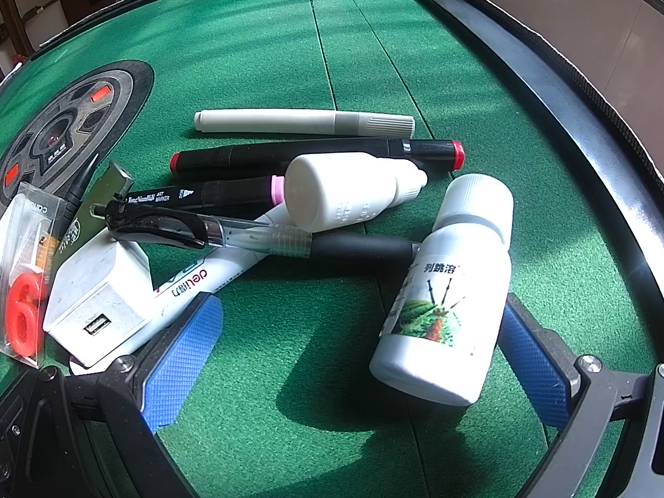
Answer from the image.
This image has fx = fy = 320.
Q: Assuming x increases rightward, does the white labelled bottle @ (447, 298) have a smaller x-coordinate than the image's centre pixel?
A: No.
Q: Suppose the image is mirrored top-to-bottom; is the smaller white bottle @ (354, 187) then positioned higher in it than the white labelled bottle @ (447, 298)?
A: No.
